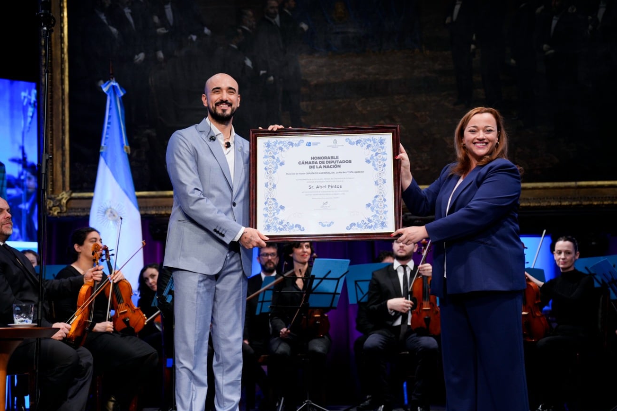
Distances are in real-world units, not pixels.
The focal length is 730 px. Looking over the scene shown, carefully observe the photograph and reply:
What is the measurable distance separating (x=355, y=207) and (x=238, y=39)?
5.69 meters

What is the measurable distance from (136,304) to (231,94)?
4.72m

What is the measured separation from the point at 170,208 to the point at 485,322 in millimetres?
5857

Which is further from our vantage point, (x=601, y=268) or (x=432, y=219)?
(x=432, y=219)

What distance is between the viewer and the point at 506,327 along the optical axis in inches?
137

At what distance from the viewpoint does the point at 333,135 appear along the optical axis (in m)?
4.01

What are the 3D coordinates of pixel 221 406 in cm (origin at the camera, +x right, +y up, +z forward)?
(-43, -101, 362)

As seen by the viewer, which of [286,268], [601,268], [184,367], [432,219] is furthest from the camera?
[432,219]

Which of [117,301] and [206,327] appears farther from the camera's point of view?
[117,301]

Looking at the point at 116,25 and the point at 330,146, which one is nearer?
the point at 330,146

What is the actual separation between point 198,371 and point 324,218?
1.02m

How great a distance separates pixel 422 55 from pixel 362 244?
243cm

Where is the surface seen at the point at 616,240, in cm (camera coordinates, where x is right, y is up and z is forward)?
(367, -42, 871)

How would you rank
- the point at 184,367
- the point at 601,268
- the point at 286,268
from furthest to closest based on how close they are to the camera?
the point at 286,268, the point at 601,268, the point at 184,367

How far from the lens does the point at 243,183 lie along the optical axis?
12.9 ft

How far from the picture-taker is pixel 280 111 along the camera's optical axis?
8948mm

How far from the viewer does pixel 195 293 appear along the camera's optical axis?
364 cm

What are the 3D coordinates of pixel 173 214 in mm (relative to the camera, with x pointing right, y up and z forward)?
(-705, -44, 3791)

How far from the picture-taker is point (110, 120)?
28.8 ft

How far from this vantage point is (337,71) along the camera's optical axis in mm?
8982

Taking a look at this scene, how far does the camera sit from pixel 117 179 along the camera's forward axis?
8540 mm

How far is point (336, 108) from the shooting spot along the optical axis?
8940 mm

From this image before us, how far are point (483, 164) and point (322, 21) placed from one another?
5.70 metres
